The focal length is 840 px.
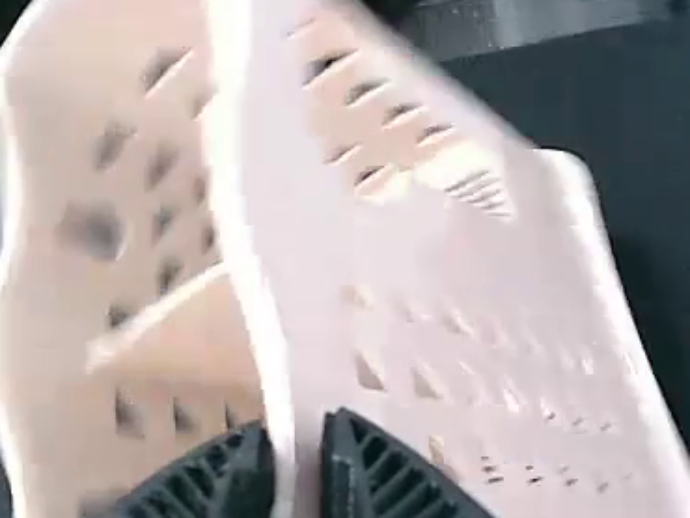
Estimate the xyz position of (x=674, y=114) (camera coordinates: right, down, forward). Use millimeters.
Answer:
(111, -49, 290)

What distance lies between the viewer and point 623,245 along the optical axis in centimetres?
27.9

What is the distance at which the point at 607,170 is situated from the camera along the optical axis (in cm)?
28.9

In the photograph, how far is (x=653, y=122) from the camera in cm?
29.1

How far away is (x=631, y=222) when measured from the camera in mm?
281

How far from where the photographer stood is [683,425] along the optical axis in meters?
0.254

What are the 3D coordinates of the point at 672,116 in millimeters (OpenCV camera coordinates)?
(110, -48, 290)

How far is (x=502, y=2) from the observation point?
36.10 inches

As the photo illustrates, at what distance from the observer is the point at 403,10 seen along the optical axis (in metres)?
0.945

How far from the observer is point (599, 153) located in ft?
0.957

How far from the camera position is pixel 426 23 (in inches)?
36.69
